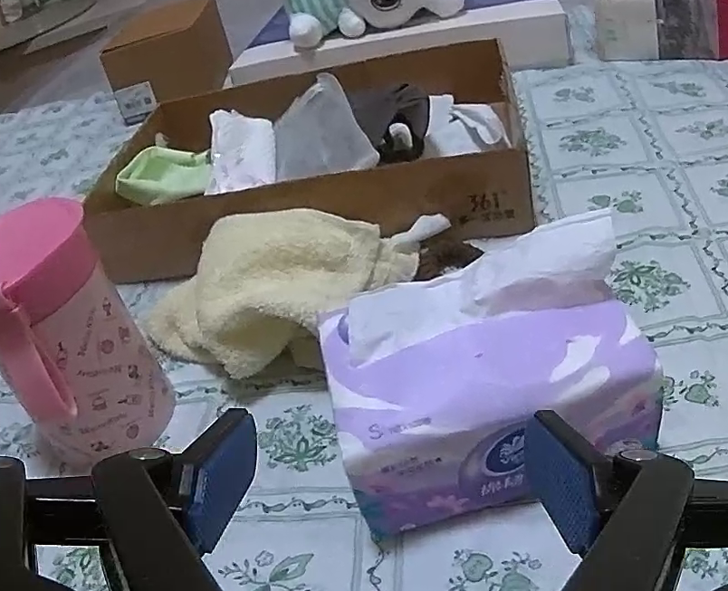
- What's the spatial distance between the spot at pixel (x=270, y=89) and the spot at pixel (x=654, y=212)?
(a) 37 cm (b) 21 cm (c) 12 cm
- a
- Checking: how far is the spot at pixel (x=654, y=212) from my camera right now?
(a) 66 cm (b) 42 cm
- b
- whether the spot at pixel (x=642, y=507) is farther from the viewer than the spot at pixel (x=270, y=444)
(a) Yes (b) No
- b
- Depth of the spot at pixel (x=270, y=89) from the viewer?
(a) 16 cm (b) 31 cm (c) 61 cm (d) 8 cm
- c
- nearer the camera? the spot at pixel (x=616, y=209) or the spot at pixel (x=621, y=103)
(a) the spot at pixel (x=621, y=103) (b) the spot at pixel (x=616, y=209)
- b
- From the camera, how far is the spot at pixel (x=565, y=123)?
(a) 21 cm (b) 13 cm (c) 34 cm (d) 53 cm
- d
